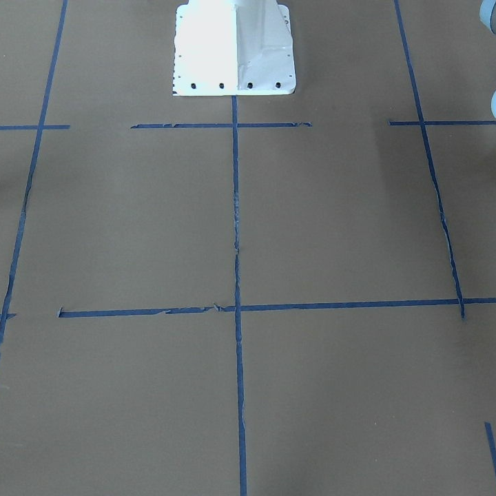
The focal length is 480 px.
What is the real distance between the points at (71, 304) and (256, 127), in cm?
49.9
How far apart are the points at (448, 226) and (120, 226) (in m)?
0.621
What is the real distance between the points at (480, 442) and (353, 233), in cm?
40.8
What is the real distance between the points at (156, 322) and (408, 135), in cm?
63.6
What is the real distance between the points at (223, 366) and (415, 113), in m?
0.667
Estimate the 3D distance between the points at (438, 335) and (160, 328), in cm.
48.0
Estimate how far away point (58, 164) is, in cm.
93.5
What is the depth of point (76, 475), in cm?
71.9
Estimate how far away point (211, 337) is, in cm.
81.3
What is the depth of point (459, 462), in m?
0.746
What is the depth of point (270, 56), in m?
1.057
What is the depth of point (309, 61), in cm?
107.4
